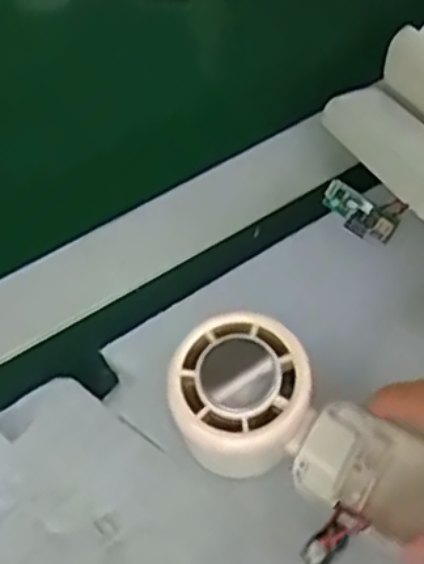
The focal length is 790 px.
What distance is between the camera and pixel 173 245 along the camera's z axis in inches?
17.16

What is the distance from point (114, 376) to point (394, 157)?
0.172 m

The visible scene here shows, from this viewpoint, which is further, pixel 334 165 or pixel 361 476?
pixel 334 165

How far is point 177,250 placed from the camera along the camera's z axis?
43.6 centimetres

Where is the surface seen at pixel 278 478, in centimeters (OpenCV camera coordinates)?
(2.8, 8.3, 33.7)

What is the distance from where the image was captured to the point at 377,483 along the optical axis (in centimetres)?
31.7

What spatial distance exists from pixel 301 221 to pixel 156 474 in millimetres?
137

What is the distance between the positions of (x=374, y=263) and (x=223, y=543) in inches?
5.99

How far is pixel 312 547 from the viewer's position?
0.296 m

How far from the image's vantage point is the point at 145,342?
377 millimetres

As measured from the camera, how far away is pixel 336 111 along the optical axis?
419mm

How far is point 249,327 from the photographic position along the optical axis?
0.315 metres

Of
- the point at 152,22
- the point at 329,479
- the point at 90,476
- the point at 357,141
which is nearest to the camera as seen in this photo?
the point at 329,479

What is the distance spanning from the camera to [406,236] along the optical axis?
0.381 meters

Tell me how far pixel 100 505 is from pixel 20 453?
0.142ft

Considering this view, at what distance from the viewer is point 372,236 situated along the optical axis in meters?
0.389

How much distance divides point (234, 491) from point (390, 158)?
176 millimetres

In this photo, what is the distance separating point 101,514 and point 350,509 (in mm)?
104

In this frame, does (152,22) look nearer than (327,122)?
No

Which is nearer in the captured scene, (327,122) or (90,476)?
(90,476)

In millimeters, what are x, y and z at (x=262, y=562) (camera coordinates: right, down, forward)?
(21, 114, 329)

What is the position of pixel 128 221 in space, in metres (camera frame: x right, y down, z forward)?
(-0.045, -0.033, 0.428)

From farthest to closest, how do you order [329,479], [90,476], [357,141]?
[357,141]
[90,476]
[329,479]
